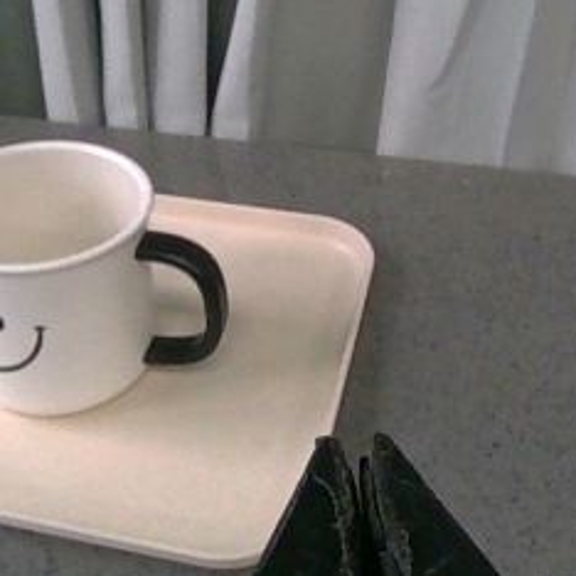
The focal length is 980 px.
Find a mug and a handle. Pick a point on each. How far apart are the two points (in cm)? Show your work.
Mug: pixel (33, 227), depth ~ 43.5 cm
Handle: pixel (180, 252), depth ~ 39.9 cm
Difference across the image ~ 7.0 cm
Depth difference = 43.5 - 39.9 = 3.6 cm
Distance = sqrt(difference across the image**2 + depth difference**2) = sqrt(7.0**2 + 3.6**2) = 7.9 cm
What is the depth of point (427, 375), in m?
0.450
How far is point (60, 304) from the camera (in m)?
0.379
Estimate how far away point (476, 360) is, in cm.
45.9
